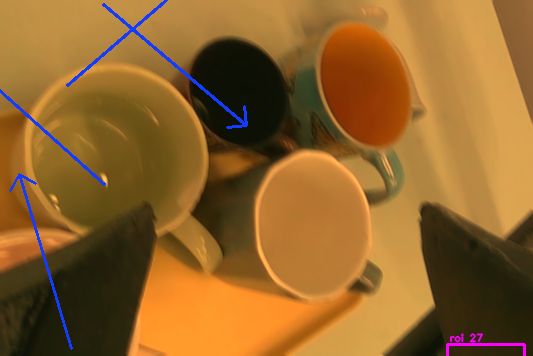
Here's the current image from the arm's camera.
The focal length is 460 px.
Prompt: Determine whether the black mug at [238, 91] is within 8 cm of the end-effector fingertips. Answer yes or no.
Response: no

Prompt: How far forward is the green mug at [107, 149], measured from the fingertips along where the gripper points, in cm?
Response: 10.8

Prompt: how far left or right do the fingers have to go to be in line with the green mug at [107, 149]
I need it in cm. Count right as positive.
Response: -11.6

